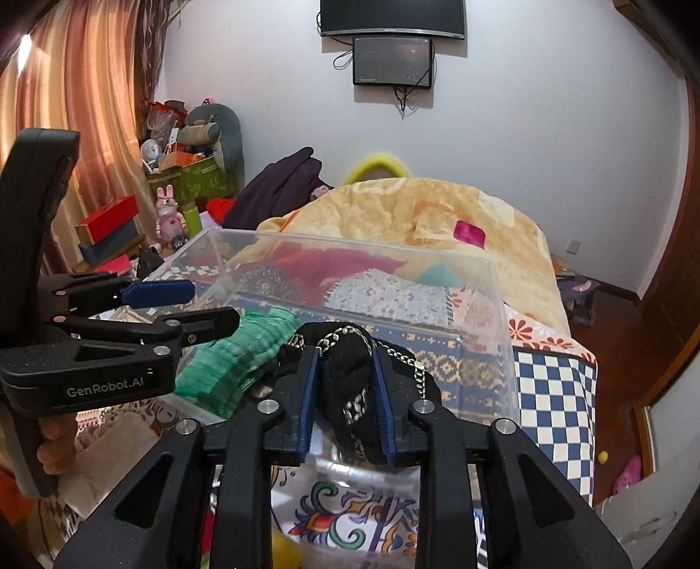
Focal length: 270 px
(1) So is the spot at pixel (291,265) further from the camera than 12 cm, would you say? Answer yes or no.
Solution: Yes
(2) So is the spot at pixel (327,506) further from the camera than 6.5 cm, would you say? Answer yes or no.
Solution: Yes
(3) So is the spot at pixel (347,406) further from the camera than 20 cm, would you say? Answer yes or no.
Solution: No
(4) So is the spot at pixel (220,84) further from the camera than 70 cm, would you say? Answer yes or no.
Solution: Yes
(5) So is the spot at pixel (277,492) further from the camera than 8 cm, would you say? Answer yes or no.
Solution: Yes
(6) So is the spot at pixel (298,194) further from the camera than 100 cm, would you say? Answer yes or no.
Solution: No
